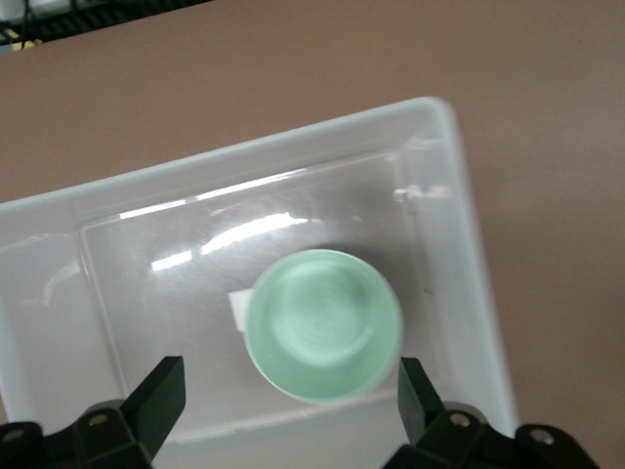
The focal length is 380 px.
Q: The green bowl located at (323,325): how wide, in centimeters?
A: 13.3 cm
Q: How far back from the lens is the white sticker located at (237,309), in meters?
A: 0.343 m
